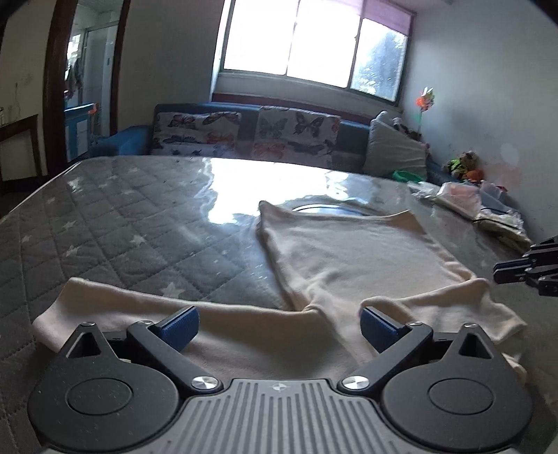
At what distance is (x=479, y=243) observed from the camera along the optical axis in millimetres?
434

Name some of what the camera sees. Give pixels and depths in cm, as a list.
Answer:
- grey quilted star-print table cover [115,223]: 29.6 cm

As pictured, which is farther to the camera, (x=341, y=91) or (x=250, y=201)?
(x=341, y=91)

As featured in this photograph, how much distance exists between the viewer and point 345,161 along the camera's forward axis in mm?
1943

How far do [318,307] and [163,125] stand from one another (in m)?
1.819

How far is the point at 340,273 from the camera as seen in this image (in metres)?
0.283

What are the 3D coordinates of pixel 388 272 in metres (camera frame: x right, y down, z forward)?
(0.132, 0.033, 0.300)

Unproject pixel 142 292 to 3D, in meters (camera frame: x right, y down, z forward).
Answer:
(-0.127, 0.043, 0.212)

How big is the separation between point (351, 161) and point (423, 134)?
3.524ft

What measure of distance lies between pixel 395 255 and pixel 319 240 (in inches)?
4.36

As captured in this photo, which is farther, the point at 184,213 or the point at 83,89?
the point at 83,89

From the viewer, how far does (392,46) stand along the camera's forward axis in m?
2.189

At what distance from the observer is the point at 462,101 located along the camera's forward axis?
163.7 centimetres

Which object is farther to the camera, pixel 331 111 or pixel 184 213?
pixel 331 111

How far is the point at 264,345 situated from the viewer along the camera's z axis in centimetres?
18.7

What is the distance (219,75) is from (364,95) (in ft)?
5.151

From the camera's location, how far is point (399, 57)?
89.40 inches

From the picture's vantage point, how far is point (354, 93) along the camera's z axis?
7.925ft
